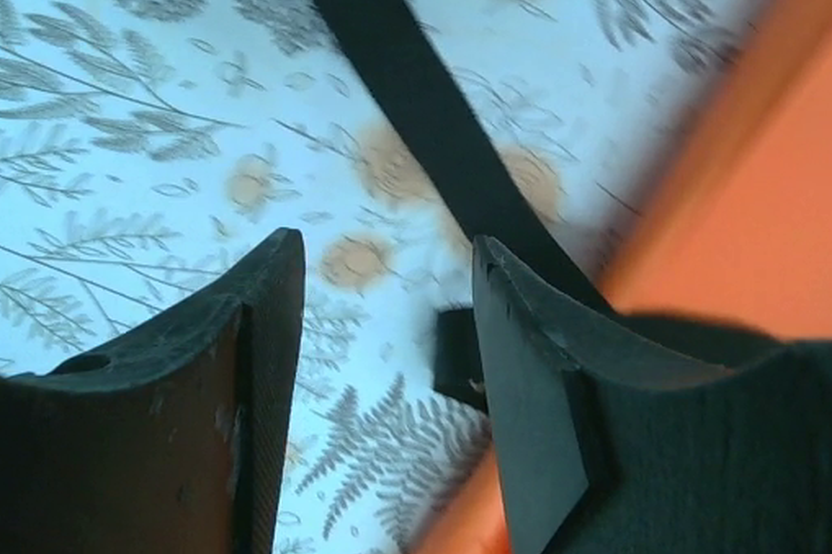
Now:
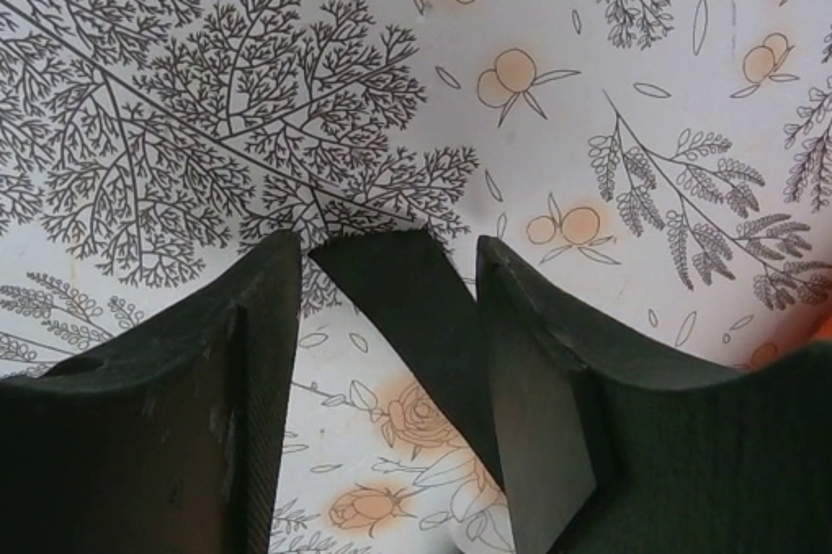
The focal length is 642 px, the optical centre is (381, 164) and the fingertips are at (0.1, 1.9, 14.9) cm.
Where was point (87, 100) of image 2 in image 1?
out of view
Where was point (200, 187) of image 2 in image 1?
out of view
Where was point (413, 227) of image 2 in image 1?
out of view
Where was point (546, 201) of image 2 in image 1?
out of view
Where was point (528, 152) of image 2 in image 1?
out of view
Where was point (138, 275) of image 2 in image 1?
[145, 8]
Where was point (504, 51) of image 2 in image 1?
out of view
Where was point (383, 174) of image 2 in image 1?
out of view
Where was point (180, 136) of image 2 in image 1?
out of view
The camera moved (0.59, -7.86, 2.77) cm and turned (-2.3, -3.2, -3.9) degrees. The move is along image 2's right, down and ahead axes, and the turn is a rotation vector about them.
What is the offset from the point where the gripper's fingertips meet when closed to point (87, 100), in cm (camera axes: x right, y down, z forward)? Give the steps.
In image 1: out of view, so can't triangulate
Depth ≈ 13.1 cm
Right of the camera = (x - centre x) * depth / focal length = (87 - 381) * 13.1 / 642 = -6.0 cm
Down from the camera = (y - centre y) * depth / focal length = (100 - 164) * 13.1 / 642 = -1.3 cm
From the fingertips = (right, down, depth) - fingertips = (-6.0, -1.3, 13.1) - (0.1, 1.9, 14.9) = (-6.1, -3.2, -1.8) cm
Would closing now pinch that exact spot? no
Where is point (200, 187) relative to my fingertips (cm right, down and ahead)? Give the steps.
In image 1: out of view, so can't triangulate
Depth ≈ 14.2 cm
Right of the camera = (x - centre x) * depth / focal length = (200 - 381) * 14.2 / 642 = -4.0 cm
Down from the camera = (y - centre y) * depth / focal length = (187 - 164) * 14.2 / 642 = 0.5 cm
From the fingertips = (right, down, depth) - fingertips = (-4.0, 0.5, 14.2) - (0.1, 1.9, 14.9) = (-4.1, -1.4, -0.7) cm
Would closing now pinch that exact spot? maybe
